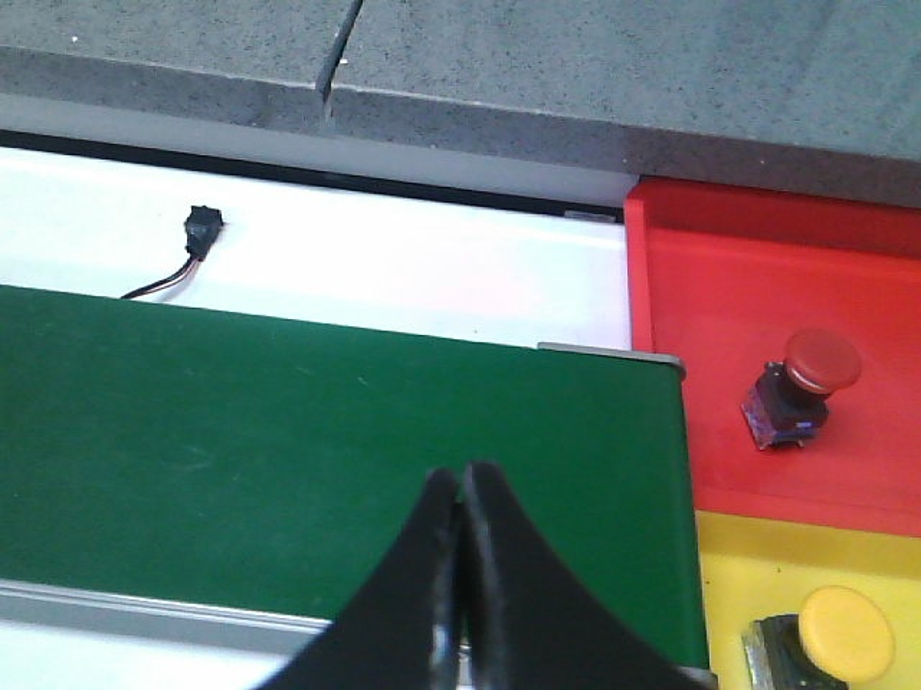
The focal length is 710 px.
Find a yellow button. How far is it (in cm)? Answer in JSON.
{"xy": [835, 638], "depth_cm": 28.6}
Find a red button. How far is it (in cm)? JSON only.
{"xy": [805, 383], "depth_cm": 37.2}
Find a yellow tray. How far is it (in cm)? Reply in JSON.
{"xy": [749, 577], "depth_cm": 37.8}
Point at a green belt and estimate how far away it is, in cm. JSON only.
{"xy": [289, 447], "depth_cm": 33.4}
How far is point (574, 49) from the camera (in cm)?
50.2
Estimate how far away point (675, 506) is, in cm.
32.9
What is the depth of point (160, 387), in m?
0.348
